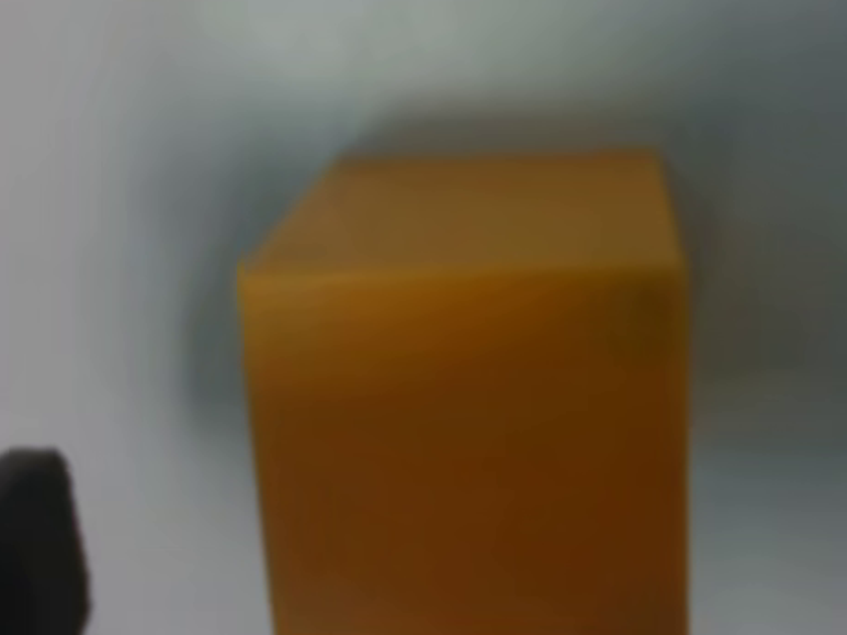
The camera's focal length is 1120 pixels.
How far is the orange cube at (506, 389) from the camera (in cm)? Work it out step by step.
Actual span ≈ 3.8 cm
Opposite edges: (247, 389), (688, 389)
Span in pixels = 688 - 247 = 441 px
Depth = focal length × actual span / span in pixels = 1120 × 3.8 / 441 = 9.7 cm
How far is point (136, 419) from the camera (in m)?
0.133
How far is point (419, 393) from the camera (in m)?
0.096
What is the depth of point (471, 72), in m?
0.120
